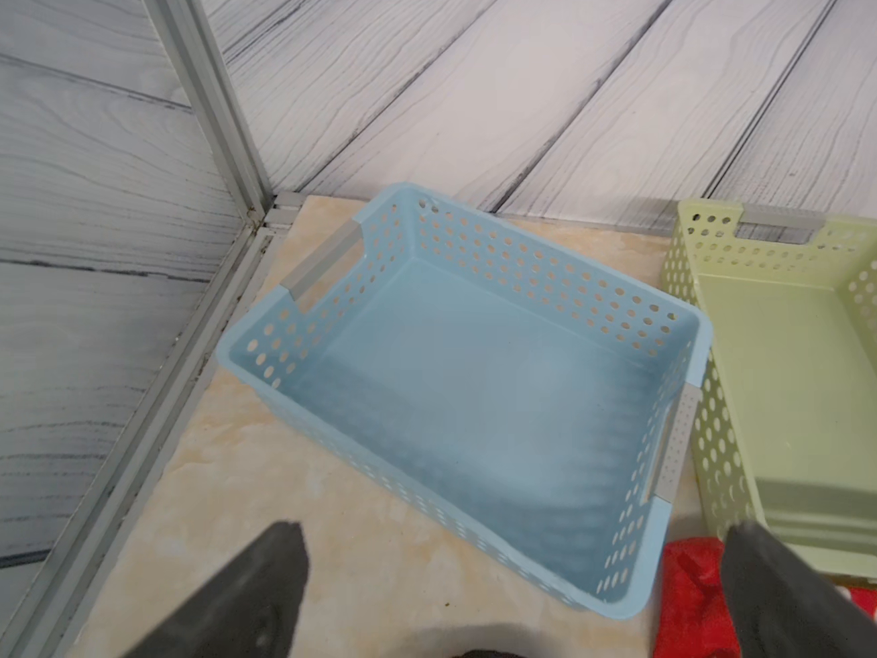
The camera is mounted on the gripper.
[request] Should the TCP slide left or right to align with the blue basket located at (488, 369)?
[A] left [B] right
[reply] [A]
[request] How far ahead of the fingertips, along the gripper's axis, is the blue basket?
[A] 13.1 cm [B] 92.9 cm [C] 25.2 cm [D] 48.4 cm
[reply] [C]
